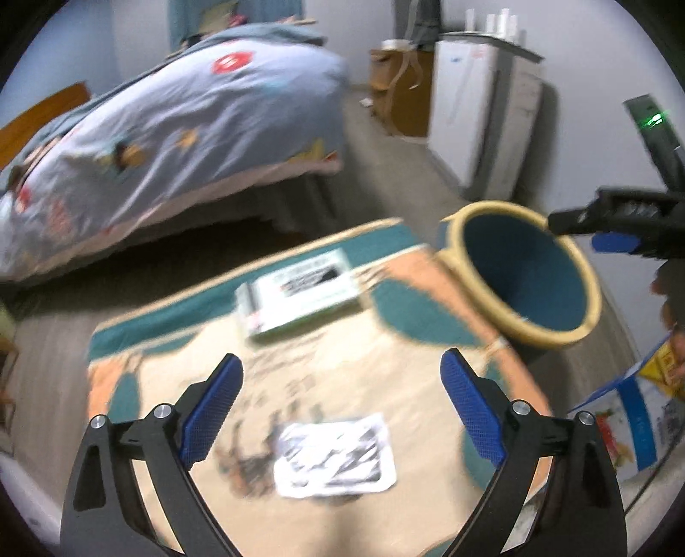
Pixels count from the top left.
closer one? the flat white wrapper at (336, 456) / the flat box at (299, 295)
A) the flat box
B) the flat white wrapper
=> B
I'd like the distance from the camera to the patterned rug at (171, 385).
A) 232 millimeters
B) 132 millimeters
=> A
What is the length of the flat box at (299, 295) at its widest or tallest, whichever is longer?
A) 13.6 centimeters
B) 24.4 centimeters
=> A
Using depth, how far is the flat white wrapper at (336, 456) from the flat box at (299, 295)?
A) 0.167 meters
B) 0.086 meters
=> A
